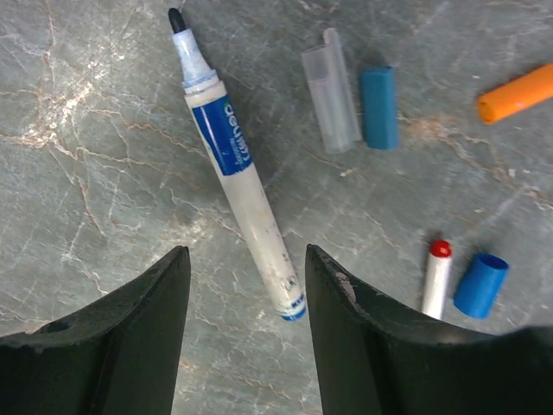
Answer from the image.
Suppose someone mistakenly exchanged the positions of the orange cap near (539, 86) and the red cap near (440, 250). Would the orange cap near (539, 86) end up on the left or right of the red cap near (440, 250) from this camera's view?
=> left
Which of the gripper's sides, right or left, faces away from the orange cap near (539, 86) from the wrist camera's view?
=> left
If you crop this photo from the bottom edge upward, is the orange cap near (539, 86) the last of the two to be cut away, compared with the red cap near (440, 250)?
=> yes
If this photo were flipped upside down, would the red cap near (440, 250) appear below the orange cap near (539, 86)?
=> no
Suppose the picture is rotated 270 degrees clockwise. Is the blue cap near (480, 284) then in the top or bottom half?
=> top
